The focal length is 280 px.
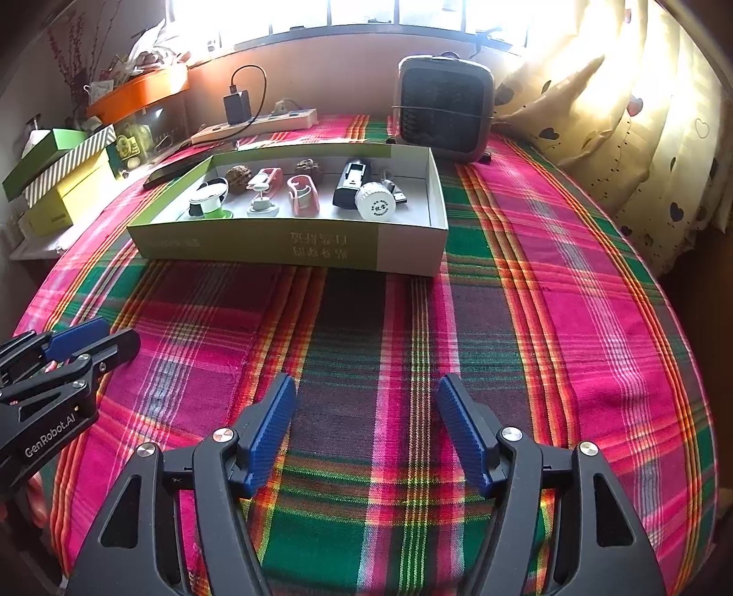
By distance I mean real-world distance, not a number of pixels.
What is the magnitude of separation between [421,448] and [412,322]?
0.217 feet

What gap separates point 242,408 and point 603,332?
0.221 m

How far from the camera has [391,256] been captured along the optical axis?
15.6 cm

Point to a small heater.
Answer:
(445, 115)

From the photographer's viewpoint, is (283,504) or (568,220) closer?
(283,504)

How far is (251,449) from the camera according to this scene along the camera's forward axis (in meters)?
0.068

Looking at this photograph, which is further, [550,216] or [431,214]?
[550,216]

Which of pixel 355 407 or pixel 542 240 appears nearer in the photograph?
pixel 355 407

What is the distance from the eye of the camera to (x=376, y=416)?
0.380ft

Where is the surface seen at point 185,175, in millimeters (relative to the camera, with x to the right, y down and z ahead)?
(-178, -131, 217)

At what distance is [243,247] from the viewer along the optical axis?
165mm

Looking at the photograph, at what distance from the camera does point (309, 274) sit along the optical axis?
171 mm

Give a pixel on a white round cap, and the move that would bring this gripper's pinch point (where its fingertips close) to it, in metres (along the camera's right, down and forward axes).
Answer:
(376, 202), offset (0.007, -0.110, 0.060)

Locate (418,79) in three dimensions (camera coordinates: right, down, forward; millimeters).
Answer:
(60, -253, 233)

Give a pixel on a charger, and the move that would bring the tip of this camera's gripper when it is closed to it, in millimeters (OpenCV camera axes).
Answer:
(237, 107), offset (-239, -411, 263)

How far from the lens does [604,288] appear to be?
0.541 ft

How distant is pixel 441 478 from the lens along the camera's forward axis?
0.317 ft

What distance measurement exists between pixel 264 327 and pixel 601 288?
0.245 metres

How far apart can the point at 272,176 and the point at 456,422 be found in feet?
0.788

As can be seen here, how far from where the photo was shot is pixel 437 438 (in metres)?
0.108
